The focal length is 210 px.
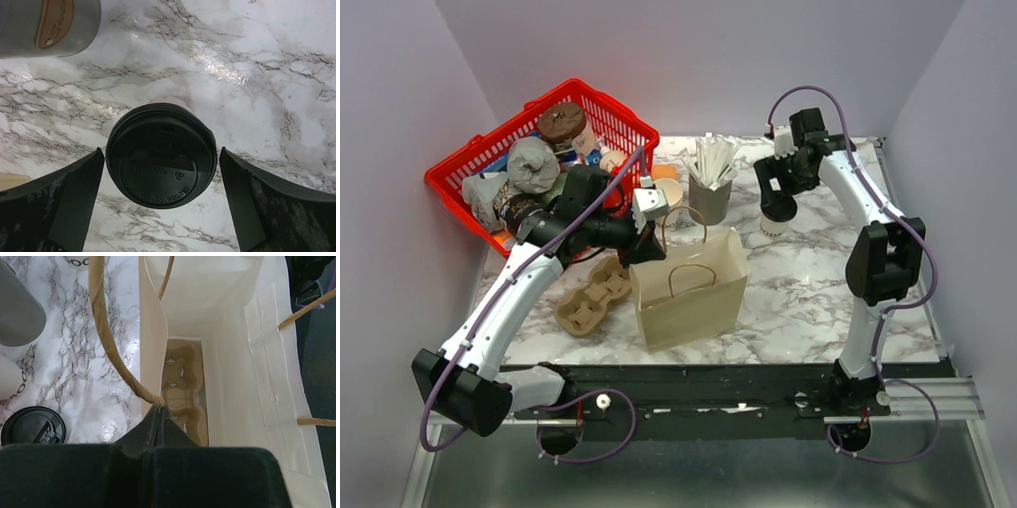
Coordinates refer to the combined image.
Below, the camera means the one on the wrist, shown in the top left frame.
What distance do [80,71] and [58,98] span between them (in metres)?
0.05

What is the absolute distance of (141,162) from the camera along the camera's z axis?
15.7cm

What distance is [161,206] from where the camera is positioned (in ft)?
0.56

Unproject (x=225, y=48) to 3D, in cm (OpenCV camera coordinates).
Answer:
(6.5, -9.0, 23.6)

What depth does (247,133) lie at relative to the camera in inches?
10.65

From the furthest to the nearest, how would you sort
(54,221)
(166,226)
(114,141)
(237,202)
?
(166,226)
(114,141)
(237,202)
(54,221)

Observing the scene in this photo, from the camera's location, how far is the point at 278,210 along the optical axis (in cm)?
6.9

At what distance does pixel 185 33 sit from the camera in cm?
23.2

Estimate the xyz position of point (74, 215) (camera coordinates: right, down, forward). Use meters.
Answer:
(-0.048, 0.045, 0.103)

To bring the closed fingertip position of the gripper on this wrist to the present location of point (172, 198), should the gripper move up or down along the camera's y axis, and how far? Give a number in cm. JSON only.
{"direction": "down", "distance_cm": 3.8}

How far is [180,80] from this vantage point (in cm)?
25.0

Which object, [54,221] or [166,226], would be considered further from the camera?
[166,226]

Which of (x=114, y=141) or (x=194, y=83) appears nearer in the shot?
(x=114, y=141)

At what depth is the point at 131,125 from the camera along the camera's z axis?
0.15 meters

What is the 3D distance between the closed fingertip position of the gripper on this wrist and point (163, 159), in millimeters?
8

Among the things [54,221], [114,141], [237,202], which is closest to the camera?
[54,221]

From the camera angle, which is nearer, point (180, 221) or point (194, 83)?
point (194, 83)

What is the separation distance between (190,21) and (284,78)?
13.0 centimetres

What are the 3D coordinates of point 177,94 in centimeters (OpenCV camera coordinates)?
(1.0, -4.1, 25.6)

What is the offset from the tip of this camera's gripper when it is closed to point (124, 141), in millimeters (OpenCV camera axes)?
(-26, -10, 1)

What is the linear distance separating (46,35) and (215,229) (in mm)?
338

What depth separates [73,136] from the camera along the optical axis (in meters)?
0.28

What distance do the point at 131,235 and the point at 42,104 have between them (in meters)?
0.24

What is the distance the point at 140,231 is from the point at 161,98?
0.746 feet

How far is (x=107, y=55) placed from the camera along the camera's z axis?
243 millimetres

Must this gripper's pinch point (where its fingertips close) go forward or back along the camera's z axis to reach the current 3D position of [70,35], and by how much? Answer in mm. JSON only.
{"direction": "forward", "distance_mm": 33}

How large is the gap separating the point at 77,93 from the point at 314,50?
289mm
